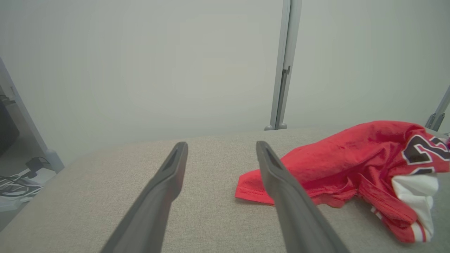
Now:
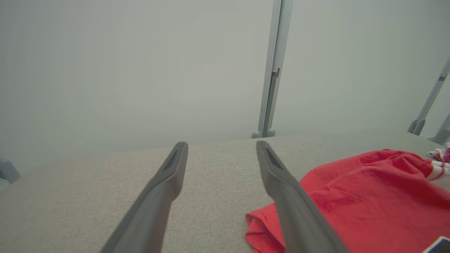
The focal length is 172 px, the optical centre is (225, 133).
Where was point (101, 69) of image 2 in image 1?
[131, 71]
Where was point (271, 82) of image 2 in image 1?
[283, 79]
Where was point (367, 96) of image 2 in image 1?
[380, 89]
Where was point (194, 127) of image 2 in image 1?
[210, 121]
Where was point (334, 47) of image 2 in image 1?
[344, 43]
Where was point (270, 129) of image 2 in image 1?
[281, 123]
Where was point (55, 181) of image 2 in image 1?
[103, 162]
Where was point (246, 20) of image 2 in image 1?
[258, 22]
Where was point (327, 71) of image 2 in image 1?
[338, 67]
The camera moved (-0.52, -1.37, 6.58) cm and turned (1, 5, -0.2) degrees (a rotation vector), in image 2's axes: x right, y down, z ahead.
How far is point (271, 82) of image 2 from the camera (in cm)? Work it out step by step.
In image 1: (283, 79)
Lens distortion: small
Without the rotation = (283, 79) rotated by (-1, -5, 0.2) degrees = (267, 84)
Disparity in x = 267 - 271 = -4 px, too small to triangulate
Depth ≈ 69.7 cm
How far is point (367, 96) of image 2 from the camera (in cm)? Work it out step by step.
In image 1: (380, 89)
Lens distortion: too large to triangulate
Depth ≈ 82.4 cm
